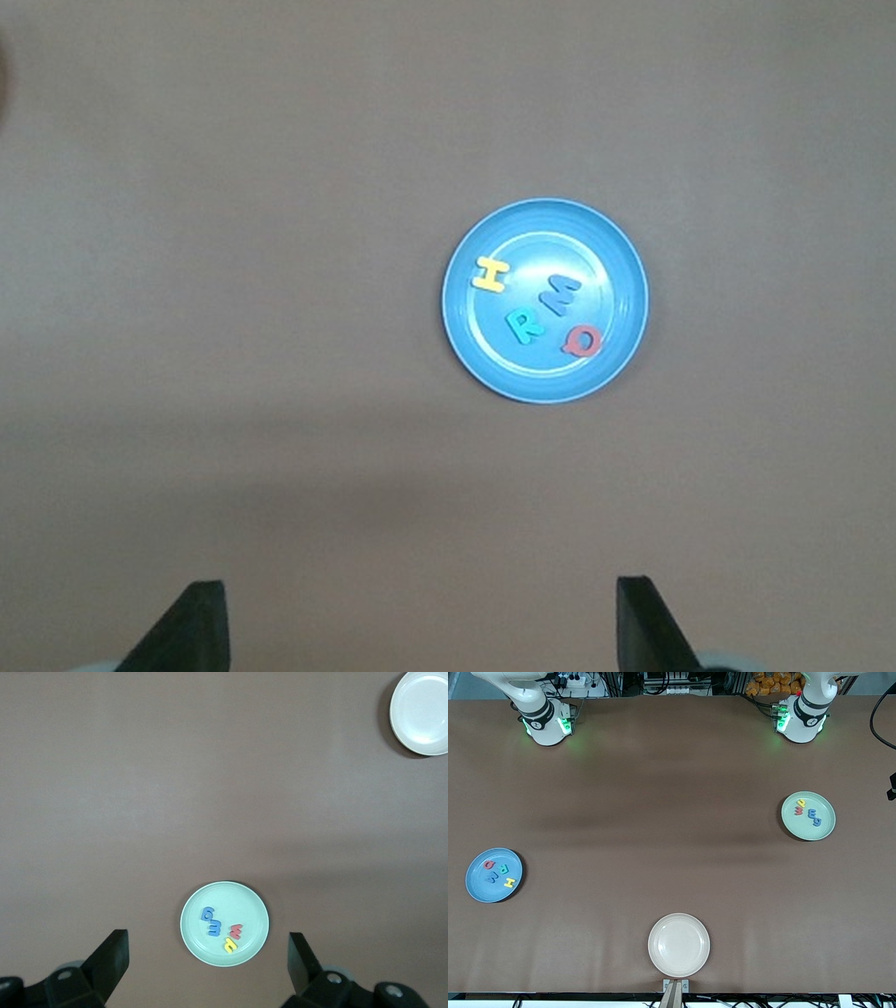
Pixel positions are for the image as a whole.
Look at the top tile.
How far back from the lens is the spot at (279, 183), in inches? approx. 26.3 in
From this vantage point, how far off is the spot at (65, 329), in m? approx. 0.684 m
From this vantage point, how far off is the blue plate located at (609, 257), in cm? approx. 64.3 cm
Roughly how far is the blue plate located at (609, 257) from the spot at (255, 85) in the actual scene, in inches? approx. 15.3 in
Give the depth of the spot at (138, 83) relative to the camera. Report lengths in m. approx. 0.671 m
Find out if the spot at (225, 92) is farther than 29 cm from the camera yes
